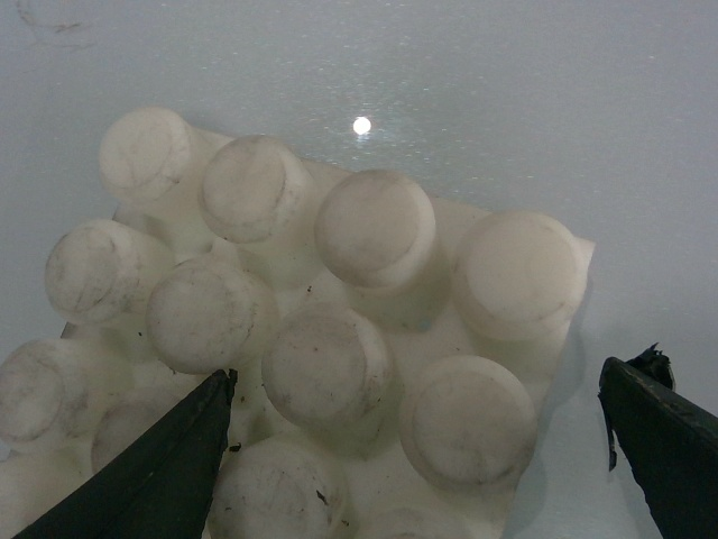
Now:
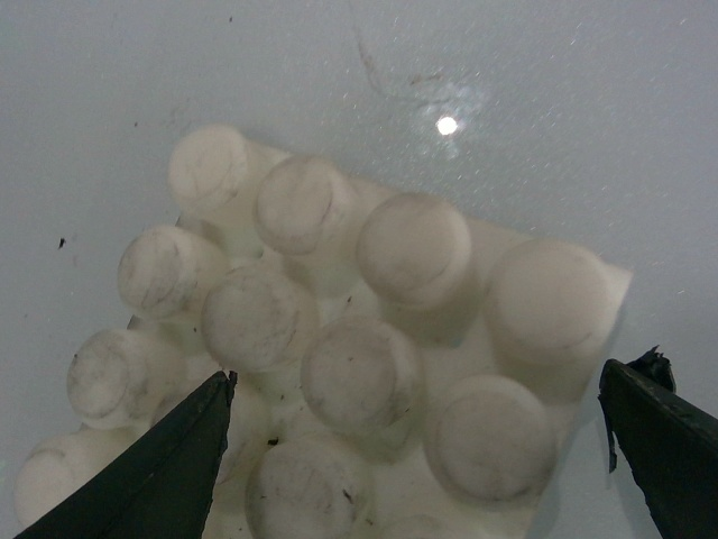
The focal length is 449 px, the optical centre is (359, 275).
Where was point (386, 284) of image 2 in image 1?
moved
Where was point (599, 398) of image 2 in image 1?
on the gripper
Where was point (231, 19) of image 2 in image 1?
out of view
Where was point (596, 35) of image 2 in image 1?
out of view
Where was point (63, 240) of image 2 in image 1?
out of view
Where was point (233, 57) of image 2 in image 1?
out of view
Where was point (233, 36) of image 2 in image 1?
out of view
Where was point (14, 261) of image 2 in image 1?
out of view
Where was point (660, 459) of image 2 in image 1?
on the gripper
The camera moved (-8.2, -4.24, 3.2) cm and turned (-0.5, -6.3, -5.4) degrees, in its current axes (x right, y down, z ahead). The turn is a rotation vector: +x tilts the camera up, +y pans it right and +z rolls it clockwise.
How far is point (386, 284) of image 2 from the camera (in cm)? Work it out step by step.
In image 1: it moved, so can't triangulate
Depth ≈ 10.1 cm
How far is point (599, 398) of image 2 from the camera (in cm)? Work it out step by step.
In image 1: it moves with the camera, so can't triangulate
Depth ≈ 9.9 cm
